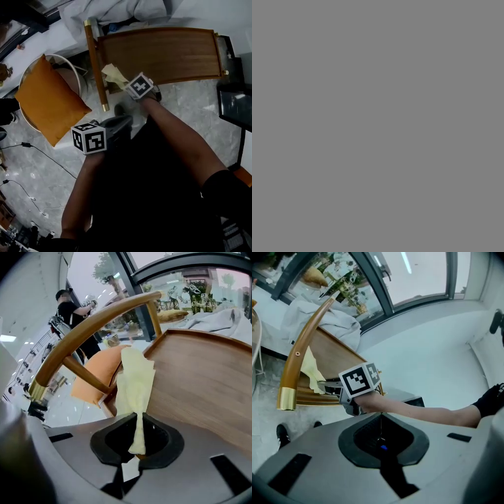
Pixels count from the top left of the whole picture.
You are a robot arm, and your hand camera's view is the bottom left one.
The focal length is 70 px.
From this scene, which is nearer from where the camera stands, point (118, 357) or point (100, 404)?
point (100, 404)

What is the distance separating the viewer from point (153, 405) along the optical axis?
0.110 metres

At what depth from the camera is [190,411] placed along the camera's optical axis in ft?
0.243

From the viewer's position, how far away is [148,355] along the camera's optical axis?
7.18 inches

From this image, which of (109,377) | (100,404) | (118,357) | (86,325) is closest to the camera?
(86,325)

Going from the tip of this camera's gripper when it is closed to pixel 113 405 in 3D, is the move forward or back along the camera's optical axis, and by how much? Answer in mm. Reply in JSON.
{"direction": "forward", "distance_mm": 43}

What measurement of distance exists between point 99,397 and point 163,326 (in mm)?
1052

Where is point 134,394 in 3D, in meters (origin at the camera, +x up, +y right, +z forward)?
(-0.027, 0.013, 0.121)

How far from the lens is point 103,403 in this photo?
0.151 m

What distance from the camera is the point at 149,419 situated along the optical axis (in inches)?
3.17

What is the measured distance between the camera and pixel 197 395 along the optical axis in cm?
7.8

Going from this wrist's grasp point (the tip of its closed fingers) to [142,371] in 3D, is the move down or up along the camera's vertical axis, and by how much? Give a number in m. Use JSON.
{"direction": "up", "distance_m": 0.064}

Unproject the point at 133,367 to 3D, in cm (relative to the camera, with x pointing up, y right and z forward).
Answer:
(1.9, 1.4, 13.4)

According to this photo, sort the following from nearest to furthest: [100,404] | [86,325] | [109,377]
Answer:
[86,325] < [100,404] < [109,377]

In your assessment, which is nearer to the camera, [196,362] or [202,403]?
[202,403]

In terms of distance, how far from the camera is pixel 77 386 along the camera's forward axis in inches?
19.40

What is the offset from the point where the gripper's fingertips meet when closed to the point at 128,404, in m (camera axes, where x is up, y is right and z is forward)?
(0.008, -0.009, 0.014)

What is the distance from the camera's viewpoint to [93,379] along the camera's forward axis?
5.63 inches

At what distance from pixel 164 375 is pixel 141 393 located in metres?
0.058

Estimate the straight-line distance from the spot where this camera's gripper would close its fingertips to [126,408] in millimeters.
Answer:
18

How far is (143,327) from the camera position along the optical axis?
671 millimetres

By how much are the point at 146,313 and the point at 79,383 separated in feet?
2.732

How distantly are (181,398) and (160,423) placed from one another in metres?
0.054

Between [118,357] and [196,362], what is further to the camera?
[118,357]

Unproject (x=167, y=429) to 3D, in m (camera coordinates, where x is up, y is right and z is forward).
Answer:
(-0.050, 0.039, 0.056)

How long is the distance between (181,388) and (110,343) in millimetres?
1144

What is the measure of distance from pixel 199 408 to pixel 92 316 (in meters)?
0.214
